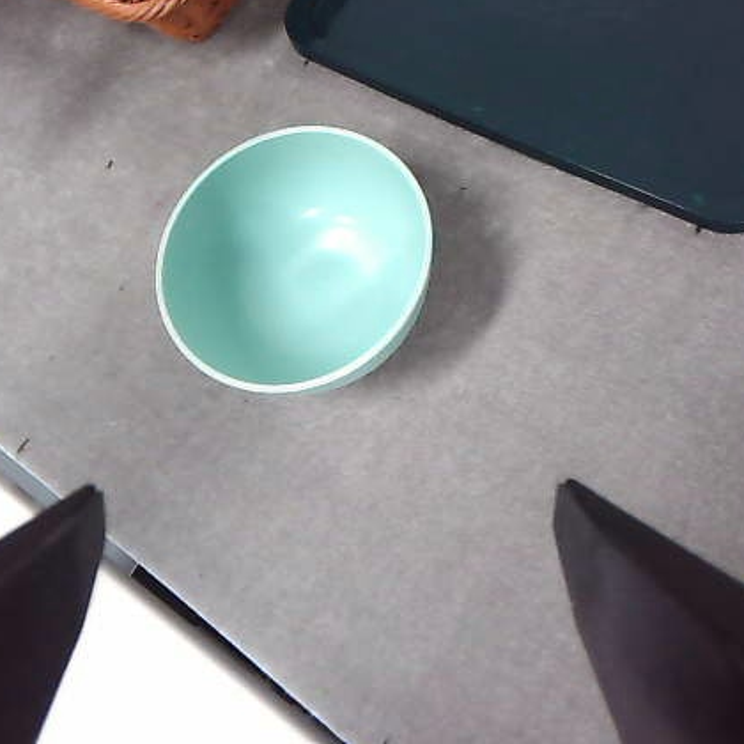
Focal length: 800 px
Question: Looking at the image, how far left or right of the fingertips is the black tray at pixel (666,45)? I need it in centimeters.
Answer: 15.6 centimeters right

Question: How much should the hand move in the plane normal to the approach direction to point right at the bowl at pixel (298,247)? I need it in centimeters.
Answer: 1.5 centimeters left and 3.7 centimeters down

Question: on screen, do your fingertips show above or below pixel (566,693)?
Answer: above

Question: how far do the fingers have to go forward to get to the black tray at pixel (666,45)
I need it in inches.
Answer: roughly 11.3 inches

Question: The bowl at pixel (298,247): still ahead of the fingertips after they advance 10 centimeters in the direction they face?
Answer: yes

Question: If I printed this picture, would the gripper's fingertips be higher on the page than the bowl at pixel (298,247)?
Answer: no

